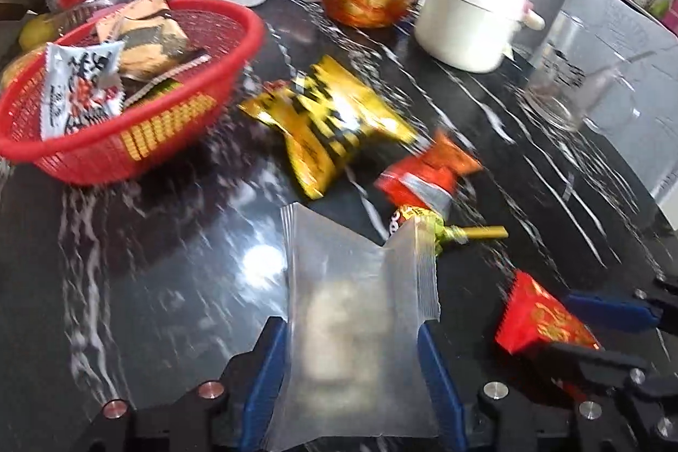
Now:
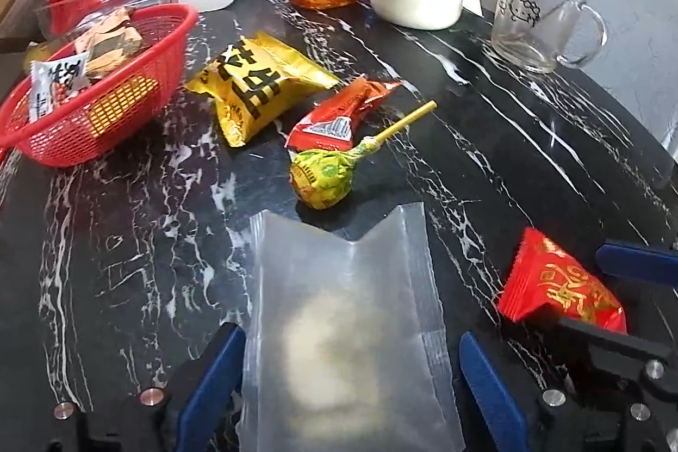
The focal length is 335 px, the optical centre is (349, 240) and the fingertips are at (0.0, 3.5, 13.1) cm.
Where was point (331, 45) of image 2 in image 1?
[382, 77]
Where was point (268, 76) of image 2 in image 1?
[350, 119]
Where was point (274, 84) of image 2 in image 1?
[358, 131]
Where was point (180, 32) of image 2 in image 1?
[249, 47]
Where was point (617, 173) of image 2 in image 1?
[626, 240]
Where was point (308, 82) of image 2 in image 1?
[386, 132]
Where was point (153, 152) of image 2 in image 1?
[202, 184]
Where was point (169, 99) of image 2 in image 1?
[217, 117]
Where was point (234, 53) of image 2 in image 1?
[308, 83]
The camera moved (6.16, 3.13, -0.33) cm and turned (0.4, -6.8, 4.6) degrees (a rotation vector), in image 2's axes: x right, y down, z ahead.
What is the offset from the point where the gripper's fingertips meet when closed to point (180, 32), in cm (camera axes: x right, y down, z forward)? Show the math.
In image 1: (249, 47)
Lens distortion: too large to triangulate
Estimated depth ~ 15.2 cm
Right of the camera ~ -10.1 cm
Down from the camera ~ -12.4 cm
Offset = (right, down, depth) - fingertips = (-10.1, -12.4, 15.2) - (0.0, 3.5, 13.1) = (-10.1, -15.9, 2.1) cm
Is that point where the fingertips would close? no
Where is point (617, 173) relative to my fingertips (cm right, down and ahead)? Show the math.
In image 1: (626, 240)
Lens distortion: too large to triangulate
Estimated depth ~ 18.6 cm
Right of the camera ~ 20.0 cm
Down from the camera ~ -5.0 cm
Offset = (right, down, depth) - fingertips = (20.0, -5.0, 18.6) - (0.0, 3.5, 13.1) = (20.0, -8.5, 5.5) cm
Is that point where the fingertips would close? no
